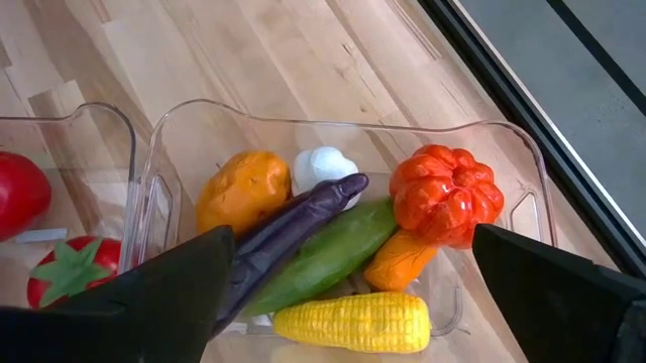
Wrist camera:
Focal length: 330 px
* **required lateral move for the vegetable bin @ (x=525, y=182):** Right
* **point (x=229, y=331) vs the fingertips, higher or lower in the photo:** Lower
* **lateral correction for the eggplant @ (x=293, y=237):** Left 3.5 cm
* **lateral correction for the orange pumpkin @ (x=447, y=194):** Right
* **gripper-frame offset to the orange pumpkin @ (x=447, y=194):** Right 7.1 cm; down 3.0 cm; forward 11.3 cm
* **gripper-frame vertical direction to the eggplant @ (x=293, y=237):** Down
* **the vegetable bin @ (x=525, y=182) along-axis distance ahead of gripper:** 21.4 cm
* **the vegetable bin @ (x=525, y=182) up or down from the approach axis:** Down
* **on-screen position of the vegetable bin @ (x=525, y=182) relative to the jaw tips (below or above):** Above
